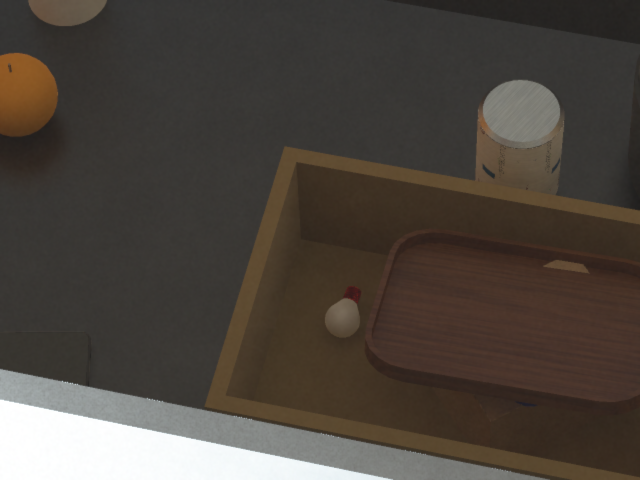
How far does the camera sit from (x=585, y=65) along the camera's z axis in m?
2.31

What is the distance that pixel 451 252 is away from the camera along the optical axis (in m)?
2.10

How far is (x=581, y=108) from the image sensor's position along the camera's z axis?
2.29 meters

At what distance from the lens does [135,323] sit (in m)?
2.17

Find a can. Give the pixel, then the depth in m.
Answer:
[520, 136], 2.135 m

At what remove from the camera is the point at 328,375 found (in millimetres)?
2133

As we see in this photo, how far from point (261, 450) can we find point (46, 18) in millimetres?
992

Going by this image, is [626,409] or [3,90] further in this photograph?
[3,90]

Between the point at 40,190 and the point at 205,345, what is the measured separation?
0.23m

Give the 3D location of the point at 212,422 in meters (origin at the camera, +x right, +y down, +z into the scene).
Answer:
(-0.062, 0.106, 1.455)

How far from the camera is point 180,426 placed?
4.771 feet

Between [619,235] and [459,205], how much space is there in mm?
136

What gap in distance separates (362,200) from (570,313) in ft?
0.70

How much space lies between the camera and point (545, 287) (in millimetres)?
2065

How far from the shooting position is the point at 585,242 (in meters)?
2.11

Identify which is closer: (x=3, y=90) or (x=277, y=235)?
(x=277, y=235)

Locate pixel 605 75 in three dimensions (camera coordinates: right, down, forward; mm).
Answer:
(262, -151, 2306)
